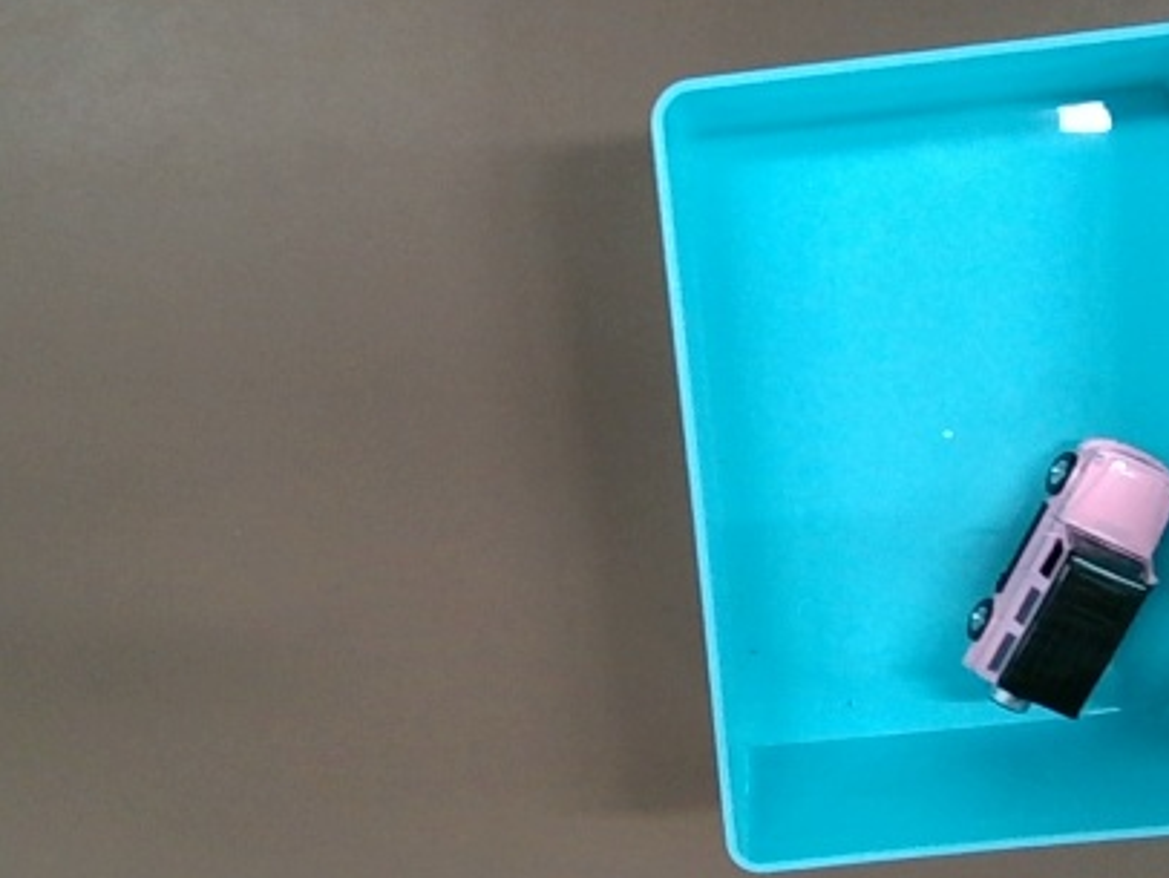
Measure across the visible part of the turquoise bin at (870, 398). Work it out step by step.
Actual size ≈ 31.7 cm
Opposite edges: (985, 47), (1061, 844)
Apparent size = sqrt((1061 - 985)^2 + (844 - 47)^2) = 801 px
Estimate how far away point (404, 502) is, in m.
0.55
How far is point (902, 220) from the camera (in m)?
0.51
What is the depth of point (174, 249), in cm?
52.1
